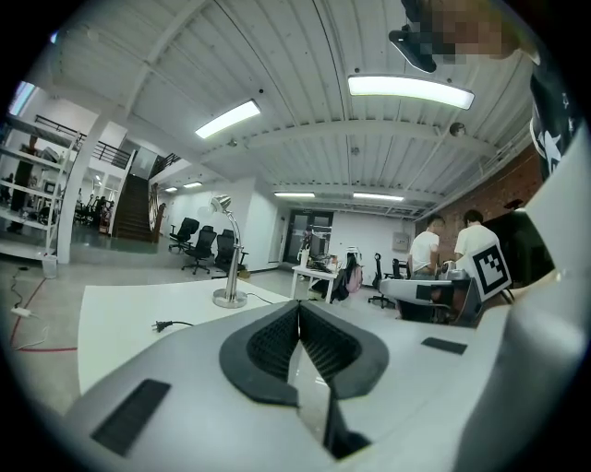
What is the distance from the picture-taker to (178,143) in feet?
7.300

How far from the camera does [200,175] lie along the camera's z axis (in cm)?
386.4

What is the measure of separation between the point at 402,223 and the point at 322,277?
14.035ft

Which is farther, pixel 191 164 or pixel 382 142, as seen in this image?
pixel 191 164

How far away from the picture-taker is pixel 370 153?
2156 mm

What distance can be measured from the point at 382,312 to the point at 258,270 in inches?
139.65

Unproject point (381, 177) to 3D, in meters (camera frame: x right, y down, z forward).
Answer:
(1.965, -1.322, 2.802)

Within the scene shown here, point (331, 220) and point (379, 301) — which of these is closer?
point (379, 301)

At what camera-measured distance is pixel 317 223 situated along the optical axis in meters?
5.118

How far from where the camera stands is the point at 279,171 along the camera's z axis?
3431 mm

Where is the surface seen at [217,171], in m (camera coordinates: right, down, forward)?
(-2.231, -1.766, 3.424)

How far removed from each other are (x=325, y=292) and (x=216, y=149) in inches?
144.60

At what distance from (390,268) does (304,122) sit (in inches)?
188.88

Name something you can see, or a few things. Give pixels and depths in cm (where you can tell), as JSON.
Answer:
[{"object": "silver desk lamp", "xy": [235, 271], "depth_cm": 54.6}, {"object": "white table", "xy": [121, 313]}]

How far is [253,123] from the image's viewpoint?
1.874m

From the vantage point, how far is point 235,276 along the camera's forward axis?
1.791 feet

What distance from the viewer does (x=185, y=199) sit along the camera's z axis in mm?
4588

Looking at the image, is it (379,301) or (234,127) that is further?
(379,301)
